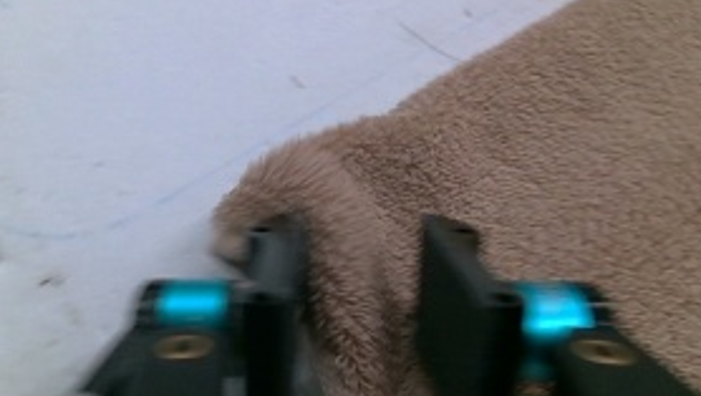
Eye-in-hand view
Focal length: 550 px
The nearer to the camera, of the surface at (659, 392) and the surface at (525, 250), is the surface at (659, 392).
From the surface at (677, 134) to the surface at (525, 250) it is 7 cm.
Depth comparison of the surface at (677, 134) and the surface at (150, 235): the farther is the surface at (677, 134).
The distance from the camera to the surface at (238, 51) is 16 cm.
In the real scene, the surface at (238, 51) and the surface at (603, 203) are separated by 11 cm, point to point.
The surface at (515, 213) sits 13 cm from the camera.
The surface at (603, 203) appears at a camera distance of 14 cm.
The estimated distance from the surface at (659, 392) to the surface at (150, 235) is 11 cm.
